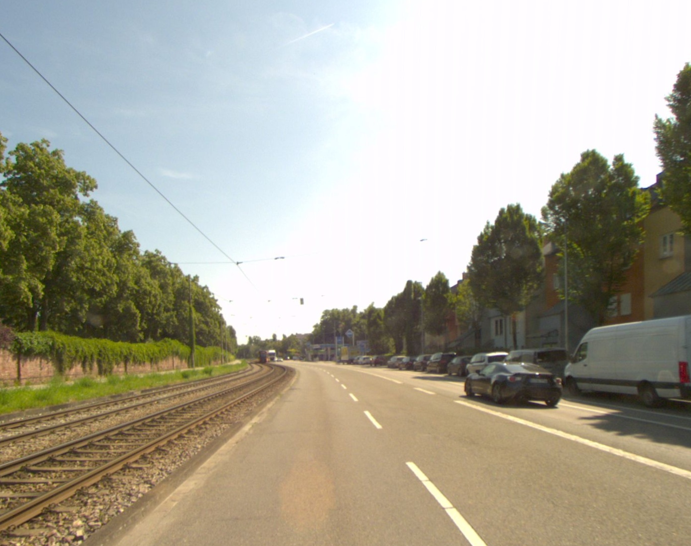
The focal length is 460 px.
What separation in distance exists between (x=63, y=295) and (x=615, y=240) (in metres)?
35.6

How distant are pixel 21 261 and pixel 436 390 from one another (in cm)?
2206

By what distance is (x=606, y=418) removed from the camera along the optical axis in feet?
38.0

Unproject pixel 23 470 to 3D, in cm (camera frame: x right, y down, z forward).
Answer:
(-485, 292, 615)

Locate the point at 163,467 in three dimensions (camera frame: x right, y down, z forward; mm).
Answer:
(-2854, 2998, 6523)

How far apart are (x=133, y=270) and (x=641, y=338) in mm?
44088

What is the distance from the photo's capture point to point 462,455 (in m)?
7.03

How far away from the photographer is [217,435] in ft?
29.8

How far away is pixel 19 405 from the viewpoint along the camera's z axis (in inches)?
488

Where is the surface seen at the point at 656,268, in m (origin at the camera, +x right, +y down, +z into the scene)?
(16.64, 0.00, 26.08)

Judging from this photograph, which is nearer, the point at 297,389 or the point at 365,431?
the point at 365,431

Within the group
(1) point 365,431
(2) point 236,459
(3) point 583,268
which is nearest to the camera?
(2) point 236,459

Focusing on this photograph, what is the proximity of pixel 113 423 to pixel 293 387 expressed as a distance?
13.2 meters

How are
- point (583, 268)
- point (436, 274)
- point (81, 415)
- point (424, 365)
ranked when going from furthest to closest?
point (436, 274) → point (424, 365) → point (583, 268) → point (81, 415)

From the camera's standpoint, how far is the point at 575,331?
30.1 metres

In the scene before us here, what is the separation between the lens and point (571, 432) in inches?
347

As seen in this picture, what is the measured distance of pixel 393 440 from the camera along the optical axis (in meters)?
8.31

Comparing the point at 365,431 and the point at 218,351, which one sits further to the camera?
the point at 218,351

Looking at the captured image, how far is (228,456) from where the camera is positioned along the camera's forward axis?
7.33 m

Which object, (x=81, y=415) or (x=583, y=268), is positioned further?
(x=583, y=268)

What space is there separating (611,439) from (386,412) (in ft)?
18.8

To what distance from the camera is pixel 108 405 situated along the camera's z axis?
48.9 ft

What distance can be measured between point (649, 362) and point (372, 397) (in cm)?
872
